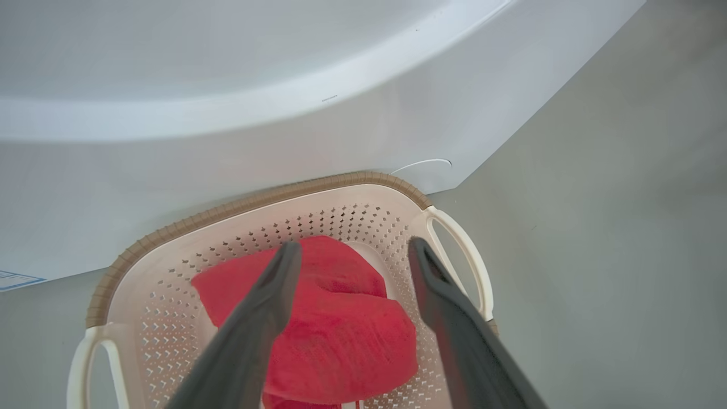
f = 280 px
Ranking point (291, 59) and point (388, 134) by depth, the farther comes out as point (388, 134).
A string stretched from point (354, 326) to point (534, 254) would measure 325 mm.
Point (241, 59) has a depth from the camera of 148 mm.
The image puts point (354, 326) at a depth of 239 mm.
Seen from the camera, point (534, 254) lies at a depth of 420 mm.
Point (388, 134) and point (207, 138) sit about 134 mm from each other.
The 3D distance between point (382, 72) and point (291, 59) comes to 54 mm.
